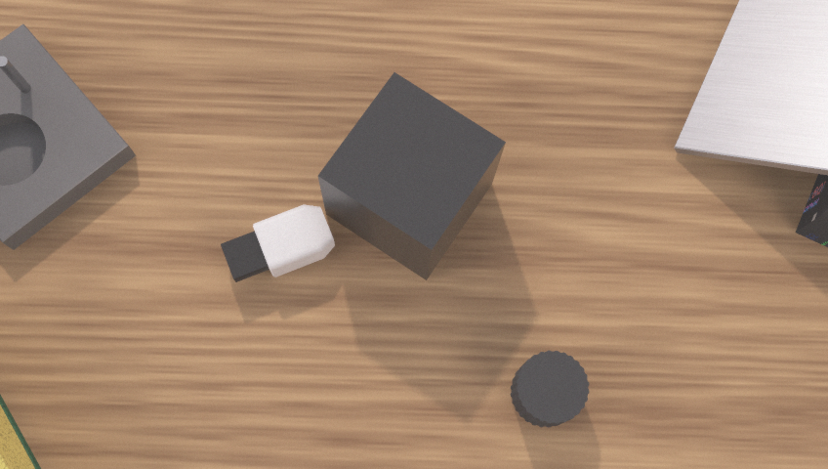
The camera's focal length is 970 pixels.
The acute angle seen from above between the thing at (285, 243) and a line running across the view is 23 deg.
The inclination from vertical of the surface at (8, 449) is 0 deg.
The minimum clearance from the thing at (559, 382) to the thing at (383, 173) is 5.2 cm.
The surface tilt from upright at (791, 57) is 54 deg.
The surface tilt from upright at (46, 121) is 90 deg.
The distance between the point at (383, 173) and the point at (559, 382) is 10.4 cm.
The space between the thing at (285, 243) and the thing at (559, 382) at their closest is 9.0 cm.
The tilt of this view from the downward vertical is 15 deg.
